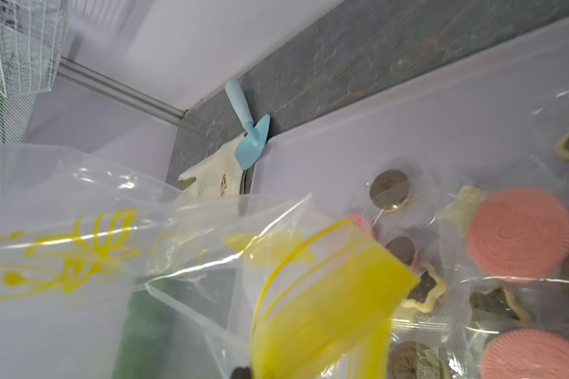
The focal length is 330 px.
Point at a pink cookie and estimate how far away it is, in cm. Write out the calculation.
Position in the image: (518, 237)
Endpoints: (520, 188), (520, 279)
Size in pixels = 279 - 188 = 91 px
Physical size ~ 4.5 cm
Distance = focal length * physical size / size in pixels = 330 * 4.5 / 91 = 16.3 cm
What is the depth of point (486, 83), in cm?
22.3
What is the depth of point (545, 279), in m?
0.17
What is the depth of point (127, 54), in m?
0.64
